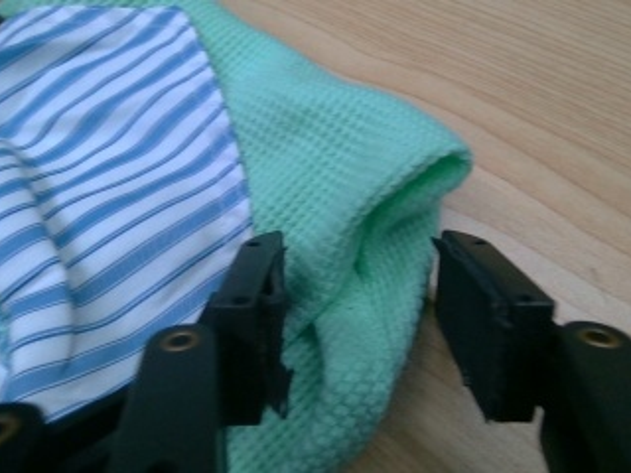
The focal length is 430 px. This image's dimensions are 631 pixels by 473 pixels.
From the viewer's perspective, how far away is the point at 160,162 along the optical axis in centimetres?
10.4

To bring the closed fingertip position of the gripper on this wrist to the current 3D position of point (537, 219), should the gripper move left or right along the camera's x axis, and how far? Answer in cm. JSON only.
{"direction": "right", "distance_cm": 5.2}

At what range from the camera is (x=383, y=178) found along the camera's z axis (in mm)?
86

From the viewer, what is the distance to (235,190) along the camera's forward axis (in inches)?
3.99

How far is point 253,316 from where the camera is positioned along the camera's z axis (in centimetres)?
6.6

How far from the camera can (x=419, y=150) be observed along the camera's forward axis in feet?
0.287

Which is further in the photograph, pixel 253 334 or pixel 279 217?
pixel 279 217

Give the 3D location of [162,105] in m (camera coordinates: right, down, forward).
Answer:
(-0.041, -0.035, 0.115)

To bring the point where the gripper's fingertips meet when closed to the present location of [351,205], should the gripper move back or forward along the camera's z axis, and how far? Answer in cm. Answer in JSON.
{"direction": "back", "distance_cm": 2.5}

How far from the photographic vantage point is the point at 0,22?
0.137 m

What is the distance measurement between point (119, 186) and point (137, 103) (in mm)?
29

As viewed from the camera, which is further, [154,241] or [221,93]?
[221,93]

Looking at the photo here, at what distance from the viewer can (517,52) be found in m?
0.151

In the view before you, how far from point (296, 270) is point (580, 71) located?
0.418ft

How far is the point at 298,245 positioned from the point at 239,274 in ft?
0.062

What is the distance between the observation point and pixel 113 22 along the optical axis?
0.136 meters

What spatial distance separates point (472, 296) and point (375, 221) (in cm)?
2.6

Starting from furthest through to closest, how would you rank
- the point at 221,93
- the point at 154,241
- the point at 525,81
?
1. the point at 525,81
2. the point at 221,93
3. the point at 154,241

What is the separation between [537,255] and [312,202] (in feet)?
0.217

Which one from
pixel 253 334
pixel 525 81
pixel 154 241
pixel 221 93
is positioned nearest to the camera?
pixel 253 334

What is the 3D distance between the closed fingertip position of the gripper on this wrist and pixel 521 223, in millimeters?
49

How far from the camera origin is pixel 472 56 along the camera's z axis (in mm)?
151

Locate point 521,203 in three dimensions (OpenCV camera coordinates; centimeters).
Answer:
(6.0, -0.9, 12.3)

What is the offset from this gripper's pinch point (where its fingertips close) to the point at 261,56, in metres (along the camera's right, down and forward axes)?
(-0.027, -0.060, 0.014)

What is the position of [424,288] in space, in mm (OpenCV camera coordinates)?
(24, 11, 92)

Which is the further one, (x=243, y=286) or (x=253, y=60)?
(x=253, y=60)
